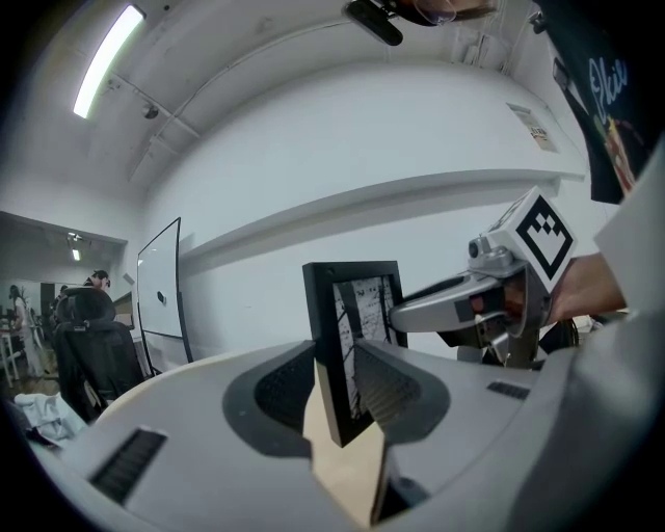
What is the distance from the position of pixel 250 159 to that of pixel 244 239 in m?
0.610

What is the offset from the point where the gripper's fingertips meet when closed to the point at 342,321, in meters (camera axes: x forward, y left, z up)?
(0.007, 0.000, 0.010)

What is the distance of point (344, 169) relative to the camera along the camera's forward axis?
767 millimetres

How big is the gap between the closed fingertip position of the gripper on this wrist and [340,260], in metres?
0.783

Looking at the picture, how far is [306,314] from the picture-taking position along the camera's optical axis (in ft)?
2.997

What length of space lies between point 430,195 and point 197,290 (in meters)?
1.989

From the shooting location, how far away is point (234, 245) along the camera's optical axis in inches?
43.50

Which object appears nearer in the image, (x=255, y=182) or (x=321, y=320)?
(x=321, y=320)

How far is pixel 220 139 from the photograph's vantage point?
3.722 feet

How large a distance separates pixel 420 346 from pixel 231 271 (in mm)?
1361

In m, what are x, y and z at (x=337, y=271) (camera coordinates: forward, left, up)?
(0.120, -0.004, -0.005)

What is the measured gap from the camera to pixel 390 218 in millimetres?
830

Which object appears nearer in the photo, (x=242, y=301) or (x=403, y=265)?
(x=403, y=265)

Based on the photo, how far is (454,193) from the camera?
2.420 feet

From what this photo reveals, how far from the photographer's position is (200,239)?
1.016 meters

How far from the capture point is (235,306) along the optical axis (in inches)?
41.80

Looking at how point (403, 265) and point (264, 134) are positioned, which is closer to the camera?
point (403, 265)

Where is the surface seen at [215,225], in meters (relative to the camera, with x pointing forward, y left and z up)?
(0.977, 0.855, 0.291)

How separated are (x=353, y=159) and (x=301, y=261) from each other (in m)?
0.662

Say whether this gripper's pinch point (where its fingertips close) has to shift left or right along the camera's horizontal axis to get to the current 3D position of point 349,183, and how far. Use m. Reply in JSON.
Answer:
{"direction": "right", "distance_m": 0.081}

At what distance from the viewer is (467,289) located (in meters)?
0.106

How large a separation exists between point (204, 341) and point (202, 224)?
1.061m

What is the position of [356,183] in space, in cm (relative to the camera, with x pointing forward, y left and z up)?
(74.4, -12.6, 42.2)

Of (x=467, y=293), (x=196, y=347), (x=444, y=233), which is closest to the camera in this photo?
(x=467, y=293)

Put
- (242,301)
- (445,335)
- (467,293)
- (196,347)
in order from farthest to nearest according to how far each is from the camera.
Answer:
(196,347) → (242,301) → (445,335) → (467,293)

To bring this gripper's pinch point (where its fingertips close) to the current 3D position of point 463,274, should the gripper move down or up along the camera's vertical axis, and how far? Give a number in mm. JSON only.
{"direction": "up", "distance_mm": 43}

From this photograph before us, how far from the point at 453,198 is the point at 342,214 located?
2.201 ft
